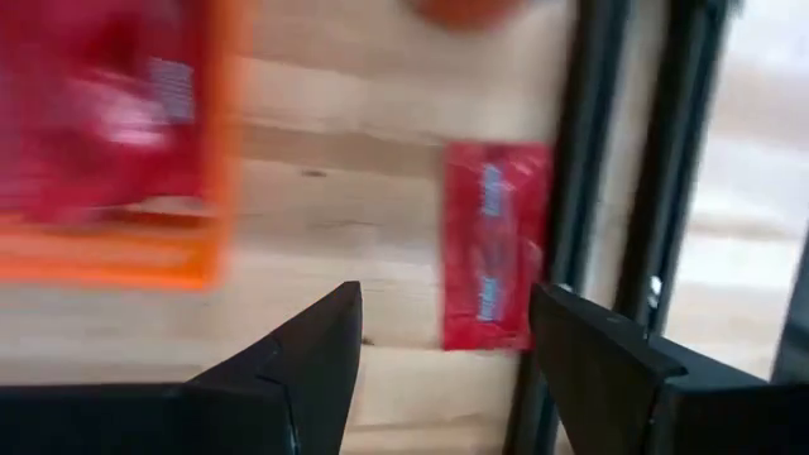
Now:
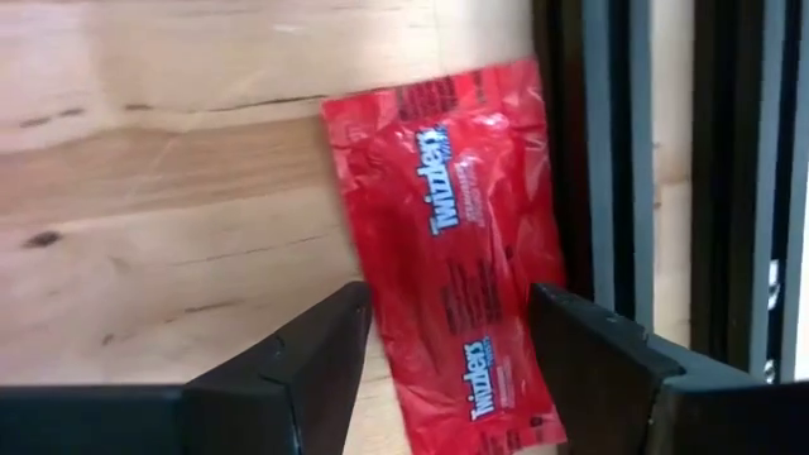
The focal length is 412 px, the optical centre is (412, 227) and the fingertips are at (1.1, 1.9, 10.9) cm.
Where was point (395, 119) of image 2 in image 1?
[478, 157]
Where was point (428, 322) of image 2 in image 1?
[469, 259]
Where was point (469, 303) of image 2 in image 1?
[491, 256]
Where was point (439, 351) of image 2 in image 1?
[470, 276]
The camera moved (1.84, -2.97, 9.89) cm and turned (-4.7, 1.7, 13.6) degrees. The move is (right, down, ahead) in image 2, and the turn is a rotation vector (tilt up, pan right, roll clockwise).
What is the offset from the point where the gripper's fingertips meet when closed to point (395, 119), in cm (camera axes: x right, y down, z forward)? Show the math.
Match in image 1: (478, 157)
Lens distortion: small
With the camera's turn undone = (478, 157) rotated by (4.7, -1.7, -13.6) degrees = (444, 110)
Parallax in x = 444 - 395 = 49 px
Pixels from centre = 444 - 412 = 32 px
Depth = (focal length · move right - pixels from centre · move ahead) / parallax = (412 · 1.84 - 32 · 9.89) / 49 = (758.08 - 316.48) / 49 = 441.6 / 49 = 9.0 cm
Right of the camera = (x - centre x) · depth / focal length = (395 - 412) · 9.0 / 412 = -0.4 cm
Down from the camera = (y - centre y) · depth / focal length = (119 - 227) · 9.0 / 412 = -2.4 cm
From the fingertips = (right, down, depth) - fingertips = (-0.4, -2.4, 9.0) - (1.1, 1.9, 10.9) = (-1.5, -4.3, -1.9) cm
Between the fingers? no
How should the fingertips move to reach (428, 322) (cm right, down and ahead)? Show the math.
Match in image 1: (469, 259)
Lens distortion: small
With the camera's turn undone = (469, 259) rotated by (4.7, -1.7, -13.6) degrees = (459, 213)
Parallax in y = 213 - 322 = -109 px
Pixels from centre = 213 - 227 = -14 px
Depth = (focal length · move down - pixels from centre · move ahead) / parallax = (412 · (-2.97) - (-14) · 9.89) / (-109) = (-1223.64 - (-138.46)) / (-109) = -1085.18 / (-109) = 10.0 cm
Right of the camera = (x - centre x) · depth / focal length = (428 - 412) · 10.0 / 412 = 0.4 cm
Down from the camera = (y - centre y) · depth / focal length = (322 - 227) · 10.0 / 412 = 2.3 cm
From the fingertips = (right, down, depth) - fingertips = (0.4, 2.3, 10.0) - (1.1, 1.9, 10.9) = (-0.7, 0.4, -0.9) cm
Between the fingers? yes
